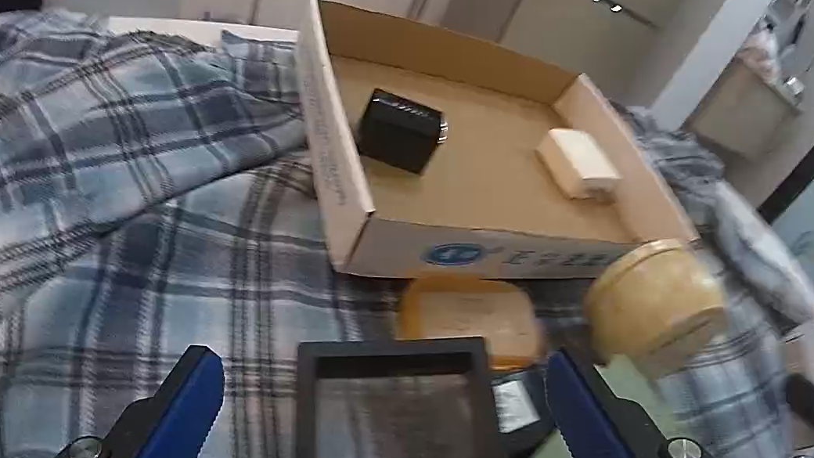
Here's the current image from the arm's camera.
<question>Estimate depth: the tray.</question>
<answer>~7.2 inches</answer>
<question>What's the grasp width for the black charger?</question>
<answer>~1.7 inches</answer>
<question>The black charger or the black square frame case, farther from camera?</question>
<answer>the black charger</answer>
